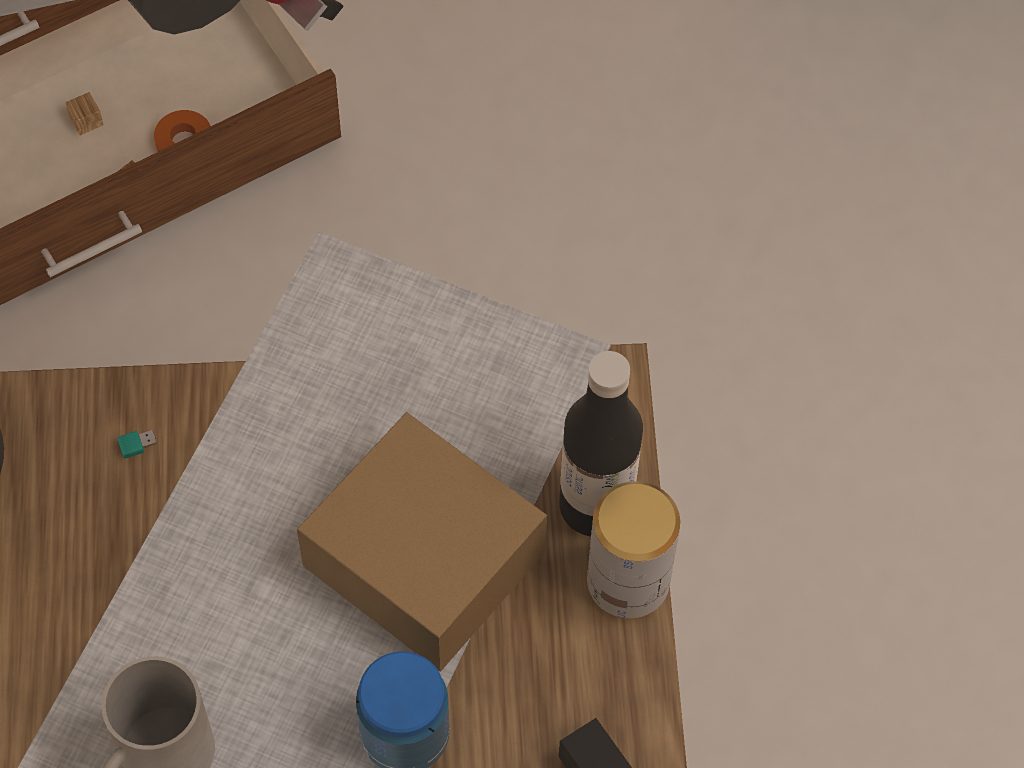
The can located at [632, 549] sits 1.76 m from the camera.
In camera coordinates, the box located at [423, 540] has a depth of 1.82 m.
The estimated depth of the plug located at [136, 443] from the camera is 1.93 m.
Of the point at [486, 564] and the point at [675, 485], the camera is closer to the point at [486, 564].
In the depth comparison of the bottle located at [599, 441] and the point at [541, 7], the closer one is the bottle located at [599, 441].
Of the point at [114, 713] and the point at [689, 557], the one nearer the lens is the point at [114, 713].
